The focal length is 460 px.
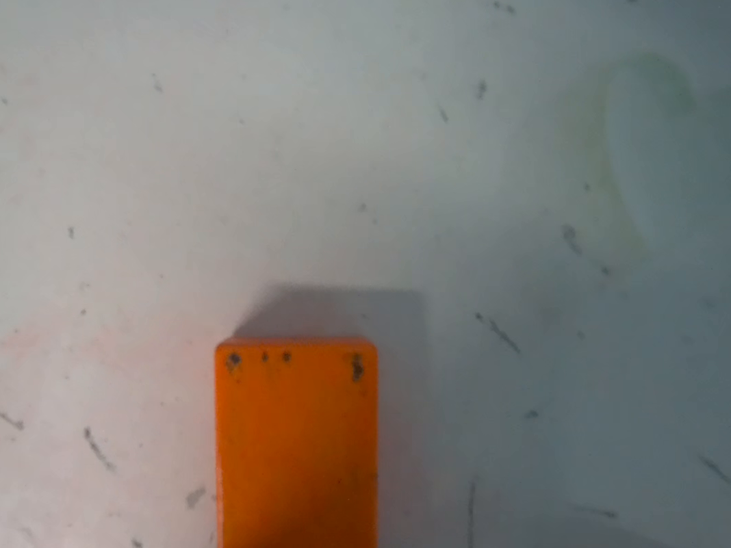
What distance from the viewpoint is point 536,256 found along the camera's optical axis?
0.329 feet

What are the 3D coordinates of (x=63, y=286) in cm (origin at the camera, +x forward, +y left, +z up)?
(8.6, 6.2, -0.2)

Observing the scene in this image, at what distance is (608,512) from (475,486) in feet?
0.089

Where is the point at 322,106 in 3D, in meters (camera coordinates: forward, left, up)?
(0.095, 0.009, 0.030)

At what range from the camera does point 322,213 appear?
94mm

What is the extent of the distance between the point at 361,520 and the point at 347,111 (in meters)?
0.071

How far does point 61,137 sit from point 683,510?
5.68 inches

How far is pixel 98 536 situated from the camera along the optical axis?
0.280 ft

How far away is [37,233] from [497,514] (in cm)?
10.9

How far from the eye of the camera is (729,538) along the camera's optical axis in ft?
0.337

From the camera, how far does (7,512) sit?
83mm

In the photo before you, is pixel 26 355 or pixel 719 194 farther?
pixel 719 194

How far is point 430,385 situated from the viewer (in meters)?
0.096

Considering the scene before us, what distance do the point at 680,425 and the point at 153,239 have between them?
0.367 ft

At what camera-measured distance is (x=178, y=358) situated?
3.51 inches

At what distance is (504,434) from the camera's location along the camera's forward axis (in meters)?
0.098

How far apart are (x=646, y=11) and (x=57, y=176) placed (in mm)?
119

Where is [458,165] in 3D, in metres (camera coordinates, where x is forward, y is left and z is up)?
(0.099, -0.017, 0.019)

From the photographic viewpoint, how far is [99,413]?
8.6cm
